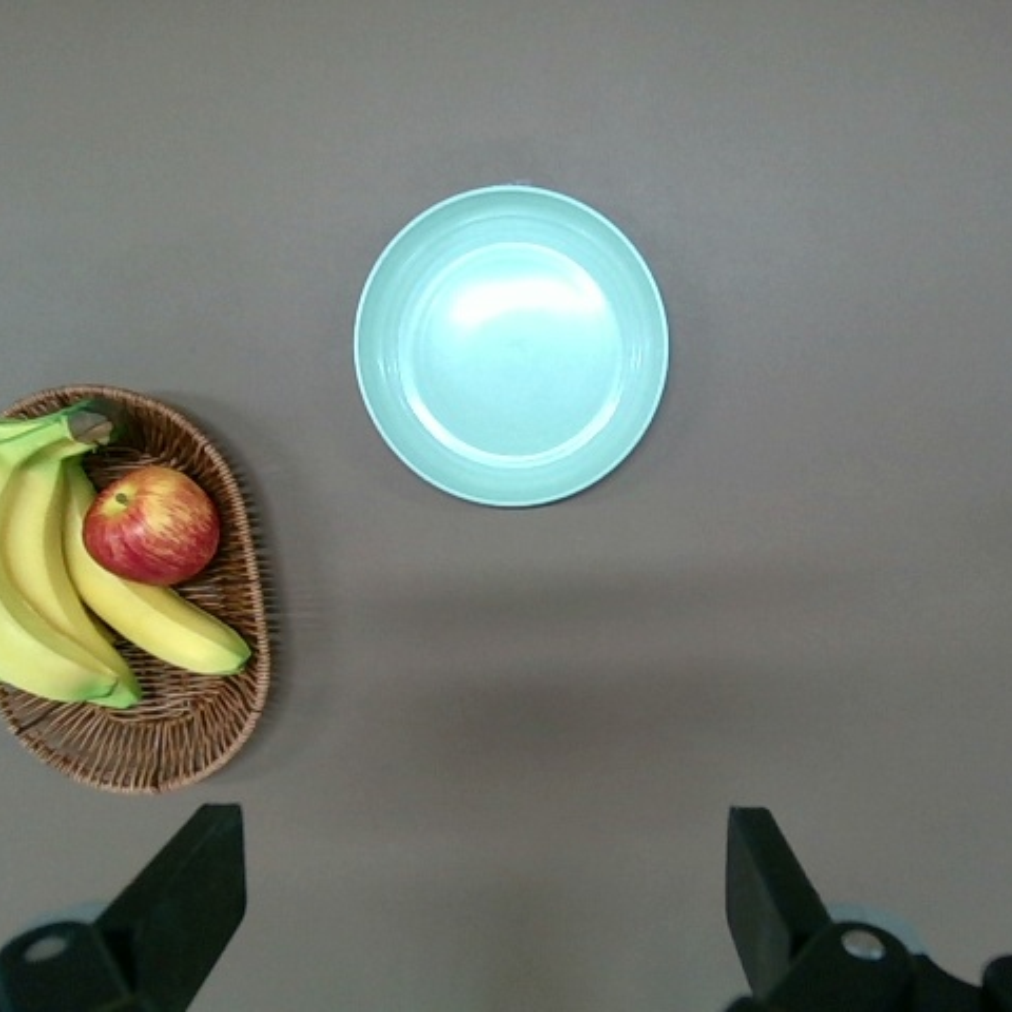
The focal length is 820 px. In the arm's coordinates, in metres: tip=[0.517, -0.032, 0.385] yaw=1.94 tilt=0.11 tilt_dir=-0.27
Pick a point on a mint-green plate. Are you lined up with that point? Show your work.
Mint-green plate: at (513, 332)
Where the gripper would land: (561, 507)
Offset right in the image ≈ -0.028 m
Offset up in the image ≈ 0.116 m
Image right, in the arm's axes = (cos(yaw), sin(yaw)) = (cos(1.94), sin(1.94)) = (-0.361, 0.933)
Image up, in the arm's axes = (-sin(yaw), cos(yaw)) = (-0.933, -0.361)
Move = offset right × image right + offset up × image up = -0.028 × (-0.361, 0.933) + 0.116 × (-0.933, -0.361) = (-0.098, -0.068) m
New position = tip + move = (0.517, -0.032) + (-0.098, -0.068) = (0.419, -0.100) m
Length of the move = √((-0.098)² + (-0.068)²) = 0.119 m
Lined up (within 0.02 m)? 0.119 ≥ 0.02, so no
